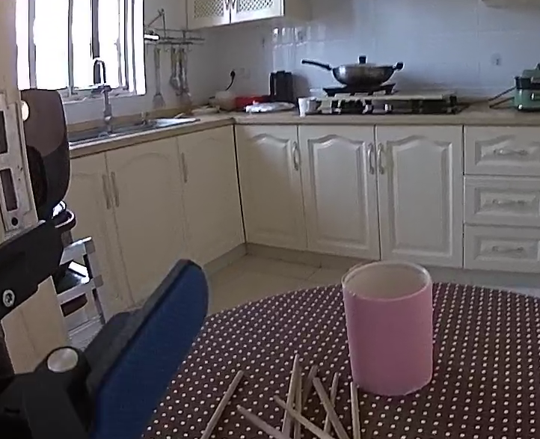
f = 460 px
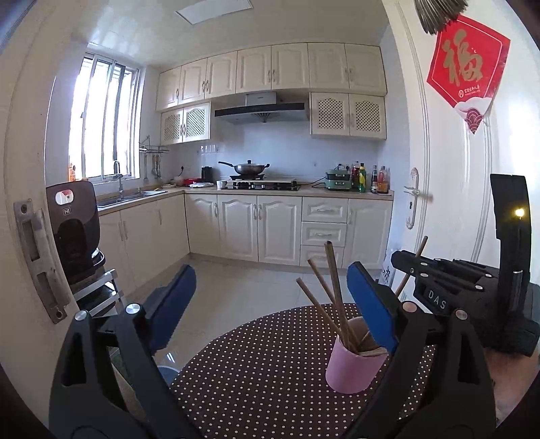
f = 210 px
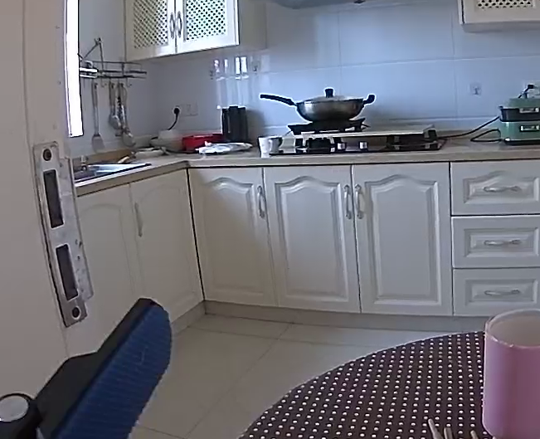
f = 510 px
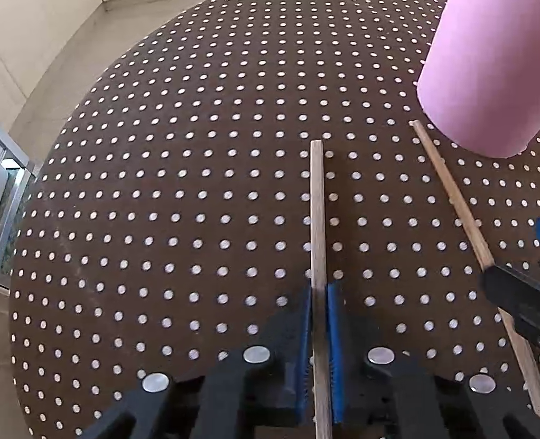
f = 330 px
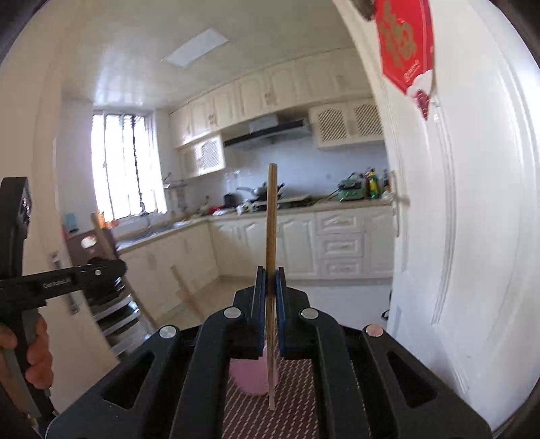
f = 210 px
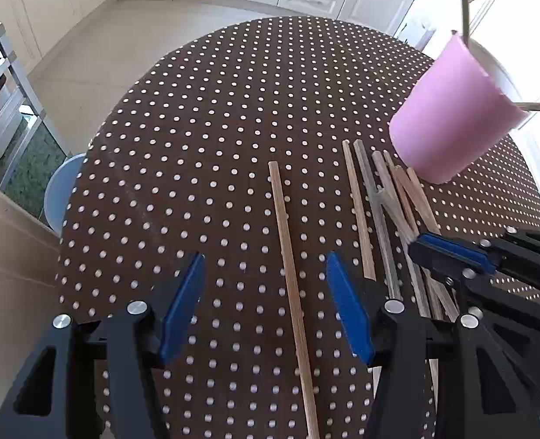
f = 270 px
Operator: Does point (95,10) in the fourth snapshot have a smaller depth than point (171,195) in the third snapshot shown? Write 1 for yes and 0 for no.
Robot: 1
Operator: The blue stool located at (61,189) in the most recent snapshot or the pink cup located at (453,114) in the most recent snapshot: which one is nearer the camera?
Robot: the pink cup
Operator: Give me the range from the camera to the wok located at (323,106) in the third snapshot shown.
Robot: 2.27 metres
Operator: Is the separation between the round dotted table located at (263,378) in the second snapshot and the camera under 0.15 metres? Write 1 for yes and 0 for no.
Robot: 0
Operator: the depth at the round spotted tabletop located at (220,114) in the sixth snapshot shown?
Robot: 0.18 metres
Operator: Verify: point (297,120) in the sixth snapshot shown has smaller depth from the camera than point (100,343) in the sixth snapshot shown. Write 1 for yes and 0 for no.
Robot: 0
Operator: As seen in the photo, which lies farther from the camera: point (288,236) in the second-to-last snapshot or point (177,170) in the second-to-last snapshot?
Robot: point (177,170) in the second-to-last snapshot
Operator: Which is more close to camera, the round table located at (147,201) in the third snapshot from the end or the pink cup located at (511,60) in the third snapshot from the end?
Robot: the pink cup
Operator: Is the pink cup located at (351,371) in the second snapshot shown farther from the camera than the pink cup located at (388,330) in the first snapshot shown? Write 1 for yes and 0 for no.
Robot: 0
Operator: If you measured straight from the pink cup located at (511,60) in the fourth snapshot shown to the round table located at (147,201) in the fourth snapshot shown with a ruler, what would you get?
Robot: 0.18 metres
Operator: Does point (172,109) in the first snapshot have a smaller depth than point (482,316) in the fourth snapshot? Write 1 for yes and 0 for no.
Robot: 0
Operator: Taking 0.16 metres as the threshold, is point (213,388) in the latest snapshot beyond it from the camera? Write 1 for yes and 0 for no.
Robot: 0
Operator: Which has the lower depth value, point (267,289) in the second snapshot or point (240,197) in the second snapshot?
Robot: point (267,289) in the second snapshot
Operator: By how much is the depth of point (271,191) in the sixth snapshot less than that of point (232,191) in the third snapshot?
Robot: 2.14 metres
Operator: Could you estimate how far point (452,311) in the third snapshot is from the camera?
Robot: 2.02 metres
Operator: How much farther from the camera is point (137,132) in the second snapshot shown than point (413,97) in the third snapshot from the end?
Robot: 1.69 metres
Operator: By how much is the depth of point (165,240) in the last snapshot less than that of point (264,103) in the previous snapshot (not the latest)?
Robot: 1.73 metres
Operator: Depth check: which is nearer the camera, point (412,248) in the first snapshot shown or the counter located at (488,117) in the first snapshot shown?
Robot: the counter located at (488,117) in the first snapshot shown
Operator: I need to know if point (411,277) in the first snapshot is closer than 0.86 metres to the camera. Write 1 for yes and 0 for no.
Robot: 1
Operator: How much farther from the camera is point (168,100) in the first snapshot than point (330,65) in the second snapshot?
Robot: 1.14 metres
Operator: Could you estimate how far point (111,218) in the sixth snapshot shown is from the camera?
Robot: 0.14 metres
